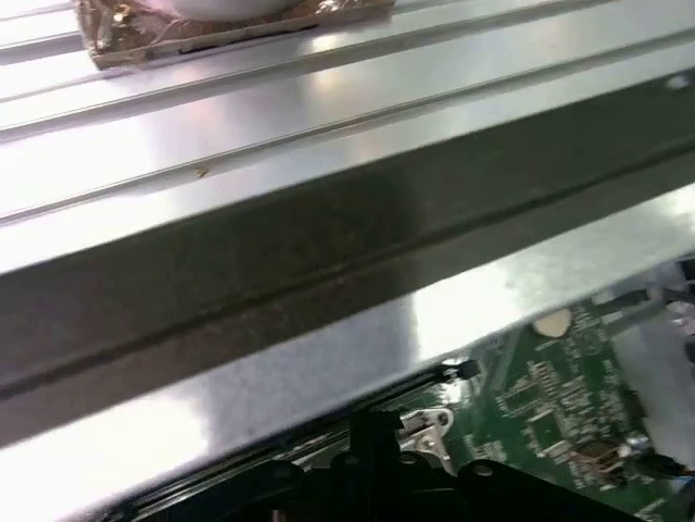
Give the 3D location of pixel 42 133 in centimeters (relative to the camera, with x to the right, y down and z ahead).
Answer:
(-13.8, -6.0, 19.4)

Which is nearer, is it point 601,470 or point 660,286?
point 601,470

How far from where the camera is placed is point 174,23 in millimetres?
207

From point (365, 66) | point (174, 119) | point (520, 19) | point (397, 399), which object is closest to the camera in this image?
point (397, 399)

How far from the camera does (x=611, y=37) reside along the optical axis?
0.853 feet

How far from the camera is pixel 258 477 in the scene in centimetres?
10.6

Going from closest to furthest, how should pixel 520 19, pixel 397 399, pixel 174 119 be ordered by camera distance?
pixel 397 399 < pixel 174 119 < pixel 520 19

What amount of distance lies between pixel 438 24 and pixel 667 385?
0.234 meters

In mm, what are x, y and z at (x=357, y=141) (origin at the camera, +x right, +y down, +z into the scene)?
(6, -62, 214)

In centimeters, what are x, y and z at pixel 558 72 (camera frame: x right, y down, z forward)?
(12.4, -11.2, 24.7)

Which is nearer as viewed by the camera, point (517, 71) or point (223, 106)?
point (223, 106)

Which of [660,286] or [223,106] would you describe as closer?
[223,106]

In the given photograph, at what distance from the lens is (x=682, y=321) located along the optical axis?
0.762ft

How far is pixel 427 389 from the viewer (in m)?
0.189

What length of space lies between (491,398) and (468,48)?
0.621 feet

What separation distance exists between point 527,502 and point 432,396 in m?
0.093

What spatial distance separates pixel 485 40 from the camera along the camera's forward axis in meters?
0.245

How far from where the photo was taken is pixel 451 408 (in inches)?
7.48

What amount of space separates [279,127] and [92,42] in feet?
0.308

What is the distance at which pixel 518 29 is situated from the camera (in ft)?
0.824

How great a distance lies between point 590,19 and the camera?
26.1 centimetres

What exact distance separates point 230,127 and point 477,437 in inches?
7.26

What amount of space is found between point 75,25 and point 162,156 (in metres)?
0.077
